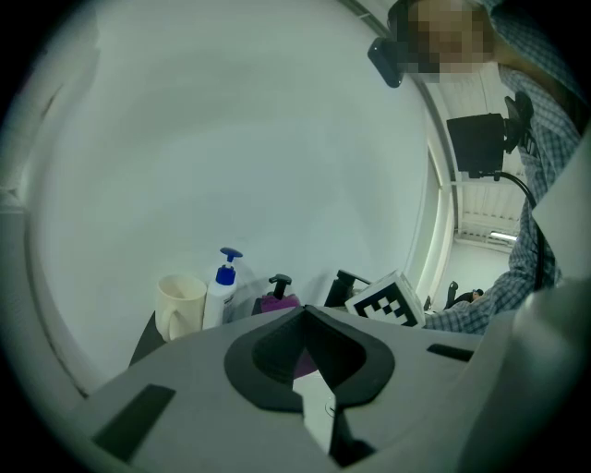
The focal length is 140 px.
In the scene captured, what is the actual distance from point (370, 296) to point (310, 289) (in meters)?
0.26

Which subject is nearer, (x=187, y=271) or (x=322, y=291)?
(x=187, y=271)

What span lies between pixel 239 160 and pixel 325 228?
0.830ft

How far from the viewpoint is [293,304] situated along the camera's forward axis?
0.702ft

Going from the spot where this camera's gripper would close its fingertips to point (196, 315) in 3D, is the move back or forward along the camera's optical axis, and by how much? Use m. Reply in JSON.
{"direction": "forward", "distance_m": 0.078}

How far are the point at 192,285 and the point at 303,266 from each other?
247 millimetres

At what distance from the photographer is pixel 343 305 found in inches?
12.81

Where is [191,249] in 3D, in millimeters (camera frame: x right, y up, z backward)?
(-195, -24, -220)

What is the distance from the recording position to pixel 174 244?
20.3 cm

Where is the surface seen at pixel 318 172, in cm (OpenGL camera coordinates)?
(4.9, 15.7, -31.9)

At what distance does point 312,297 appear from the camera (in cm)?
37.9

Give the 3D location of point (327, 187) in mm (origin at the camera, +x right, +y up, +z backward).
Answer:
(75, 127, -339)

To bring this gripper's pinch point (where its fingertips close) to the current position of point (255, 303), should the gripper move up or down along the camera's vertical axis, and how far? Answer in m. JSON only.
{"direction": "down", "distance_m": 0.107}

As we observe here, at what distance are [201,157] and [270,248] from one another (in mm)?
221

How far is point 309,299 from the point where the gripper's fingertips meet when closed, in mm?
295

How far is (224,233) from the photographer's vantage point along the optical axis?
246 millimetres

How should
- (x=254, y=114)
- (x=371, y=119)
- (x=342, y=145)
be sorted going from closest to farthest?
(x=254, y=114), (x=342, y=145), (x=371, y=119)

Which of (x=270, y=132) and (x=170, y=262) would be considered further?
(x=270, y=132)

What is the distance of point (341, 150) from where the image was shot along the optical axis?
34.1 cm

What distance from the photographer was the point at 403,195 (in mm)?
556

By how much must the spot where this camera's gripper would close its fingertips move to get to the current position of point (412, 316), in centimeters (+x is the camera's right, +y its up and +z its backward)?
(10.9, -2.8, 0.3)

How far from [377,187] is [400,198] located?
0.699 feet

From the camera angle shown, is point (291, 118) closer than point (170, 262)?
No

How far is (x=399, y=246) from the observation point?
2.002 feet

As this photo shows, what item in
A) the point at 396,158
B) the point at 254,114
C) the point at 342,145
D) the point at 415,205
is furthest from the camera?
the point at 415,205

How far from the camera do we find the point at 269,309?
0.701ft

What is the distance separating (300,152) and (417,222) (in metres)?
0.86
